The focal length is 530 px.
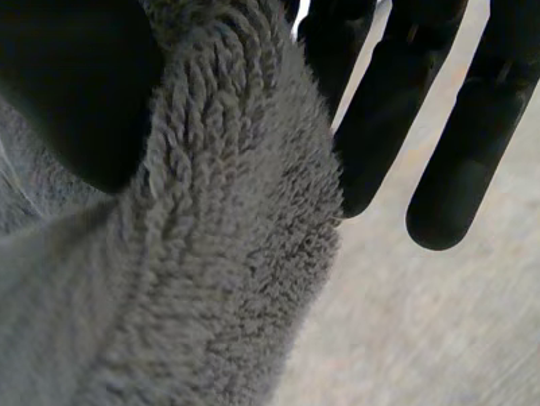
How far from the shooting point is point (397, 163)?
0.791 metres

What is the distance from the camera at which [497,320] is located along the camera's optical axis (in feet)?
2.077

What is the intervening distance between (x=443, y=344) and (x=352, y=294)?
144 millimetres

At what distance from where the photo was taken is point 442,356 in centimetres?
64.8

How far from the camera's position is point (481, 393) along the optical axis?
60.9 centimetres

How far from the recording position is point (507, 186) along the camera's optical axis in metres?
0.692

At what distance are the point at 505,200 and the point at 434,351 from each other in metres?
0.216

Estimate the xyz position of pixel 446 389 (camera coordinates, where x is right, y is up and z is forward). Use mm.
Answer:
(214, -226, 630)

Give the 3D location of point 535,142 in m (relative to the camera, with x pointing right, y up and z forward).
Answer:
(0.349, 0.079, 0.696)

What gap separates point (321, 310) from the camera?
2.493 feet

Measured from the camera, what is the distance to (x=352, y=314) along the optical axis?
0.732m

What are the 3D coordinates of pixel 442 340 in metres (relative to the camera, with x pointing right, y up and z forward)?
(0.217, -0.173, 0.656)

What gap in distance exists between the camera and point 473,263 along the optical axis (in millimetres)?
674

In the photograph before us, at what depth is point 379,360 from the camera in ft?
2.252
